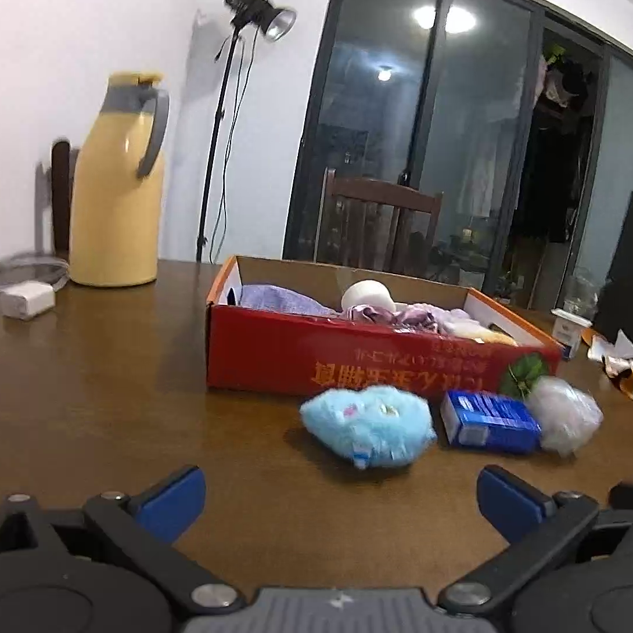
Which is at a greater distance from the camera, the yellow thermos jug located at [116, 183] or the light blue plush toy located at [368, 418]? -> yellow thermos jug
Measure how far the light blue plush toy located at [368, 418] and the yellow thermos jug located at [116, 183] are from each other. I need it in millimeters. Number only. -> 470
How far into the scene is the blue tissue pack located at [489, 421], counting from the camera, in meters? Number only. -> 0.32
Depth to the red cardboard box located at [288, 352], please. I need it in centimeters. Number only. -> 33
